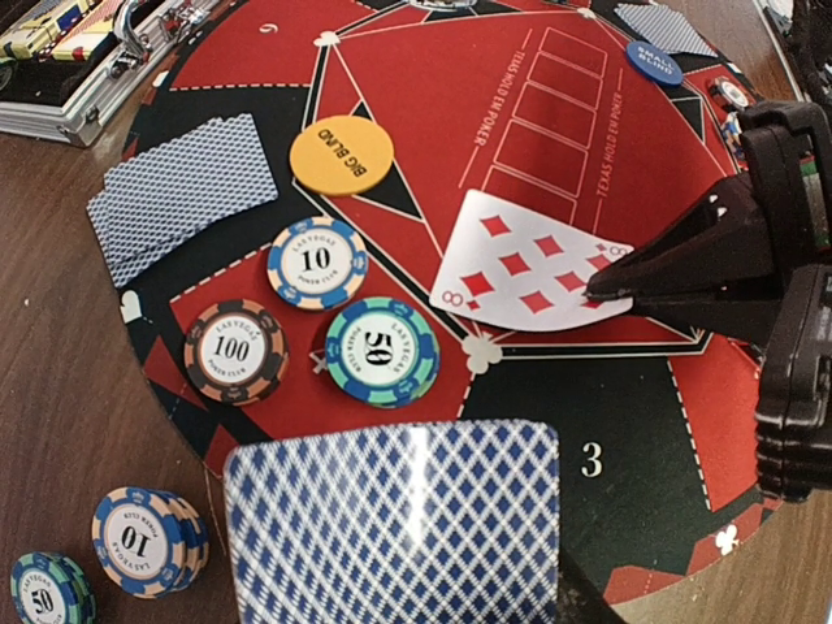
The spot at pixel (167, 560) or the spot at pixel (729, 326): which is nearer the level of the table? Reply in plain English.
The spot at pixel (167, 560) is lower.
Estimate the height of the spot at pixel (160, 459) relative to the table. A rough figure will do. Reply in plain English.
Its height is 0 centimetres.
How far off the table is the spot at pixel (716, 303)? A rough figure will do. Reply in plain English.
Its height is 5 centimetres.
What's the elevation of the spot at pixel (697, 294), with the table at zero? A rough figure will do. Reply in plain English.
Its height is 4 centimetres.
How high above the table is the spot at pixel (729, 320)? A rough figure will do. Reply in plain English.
Its height is 5 centimetres.
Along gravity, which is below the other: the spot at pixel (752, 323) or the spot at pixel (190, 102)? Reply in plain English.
It's the spot at pixel (190, 102).
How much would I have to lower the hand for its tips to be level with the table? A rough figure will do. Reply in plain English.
The drop is 6 centimetres.
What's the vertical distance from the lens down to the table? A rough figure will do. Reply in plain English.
The camera is at 16 centimetres.
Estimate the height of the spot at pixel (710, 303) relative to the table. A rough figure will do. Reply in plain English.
It's 5 centimetres up.
